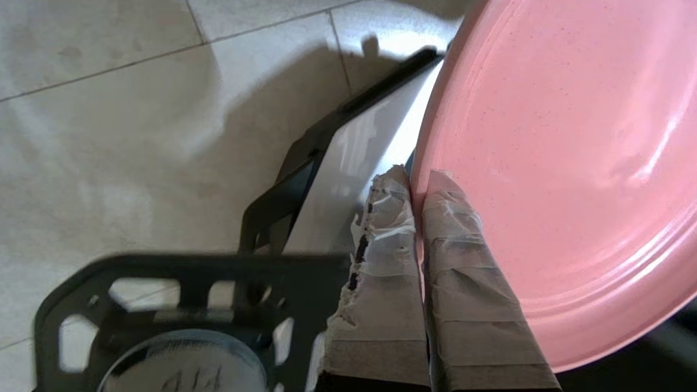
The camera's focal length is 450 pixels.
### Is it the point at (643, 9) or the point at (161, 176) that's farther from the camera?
The point at (161, 176).

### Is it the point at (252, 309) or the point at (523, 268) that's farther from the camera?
The point at (252, 309).

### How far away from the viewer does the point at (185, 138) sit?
About 26.5 inches.

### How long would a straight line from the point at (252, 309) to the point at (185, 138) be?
About 18.6 inches.

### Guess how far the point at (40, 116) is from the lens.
About 24.5 inches.

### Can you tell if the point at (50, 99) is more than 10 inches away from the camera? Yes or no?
Yes.

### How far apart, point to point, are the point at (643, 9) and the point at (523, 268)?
About 4.3 inches.

